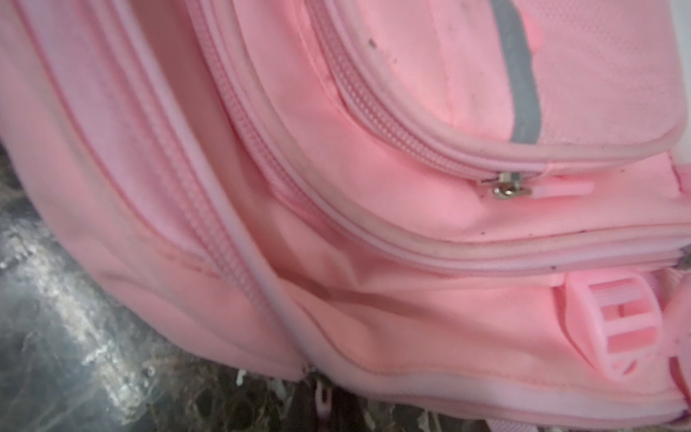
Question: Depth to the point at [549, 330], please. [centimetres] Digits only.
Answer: 10.6

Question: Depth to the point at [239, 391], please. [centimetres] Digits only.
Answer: 8.9

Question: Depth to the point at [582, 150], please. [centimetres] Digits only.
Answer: 9.7

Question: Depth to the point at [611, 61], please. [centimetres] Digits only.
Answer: 11.4

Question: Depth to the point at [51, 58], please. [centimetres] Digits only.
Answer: 6.2

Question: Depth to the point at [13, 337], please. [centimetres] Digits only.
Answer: 7.0

